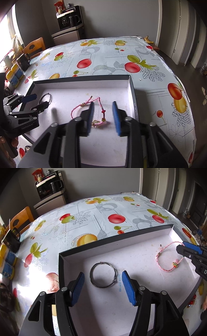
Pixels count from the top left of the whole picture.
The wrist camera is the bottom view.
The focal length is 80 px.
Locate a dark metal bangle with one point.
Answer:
(102, 274)

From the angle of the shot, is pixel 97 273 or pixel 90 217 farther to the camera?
pixel 90 217

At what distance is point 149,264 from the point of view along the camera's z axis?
140mm

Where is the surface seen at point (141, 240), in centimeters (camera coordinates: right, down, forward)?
(8.4, -3.0, 16.3)

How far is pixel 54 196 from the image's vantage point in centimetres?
59.2

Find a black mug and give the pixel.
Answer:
[12, 240]

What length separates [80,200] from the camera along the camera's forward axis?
37.4 centimetres

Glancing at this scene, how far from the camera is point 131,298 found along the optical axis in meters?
0.070

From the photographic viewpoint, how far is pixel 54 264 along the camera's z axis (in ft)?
0.542

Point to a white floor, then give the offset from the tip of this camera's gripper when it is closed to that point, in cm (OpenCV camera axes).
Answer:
(127, 259), offset (4.7, -2.3, 2.1)

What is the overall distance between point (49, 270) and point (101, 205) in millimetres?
313

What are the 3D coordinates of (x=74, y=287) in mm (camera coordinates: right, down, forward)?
(-33, 38, 80)

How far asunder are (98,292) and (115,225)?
0.178 meters

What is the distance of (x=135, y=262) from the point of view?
0.478 ft

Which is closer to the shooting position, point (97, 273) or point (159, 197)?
point (97, 273)

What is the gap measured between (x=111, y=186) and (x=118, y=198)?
0.993 meters

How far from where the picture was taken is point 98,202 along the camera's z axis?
0.328 metres

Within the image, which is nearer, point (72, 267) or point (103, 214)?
point (72, 267)

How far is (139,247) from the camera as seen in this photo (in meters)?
0.164

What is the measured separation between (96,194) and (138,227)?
1194mm
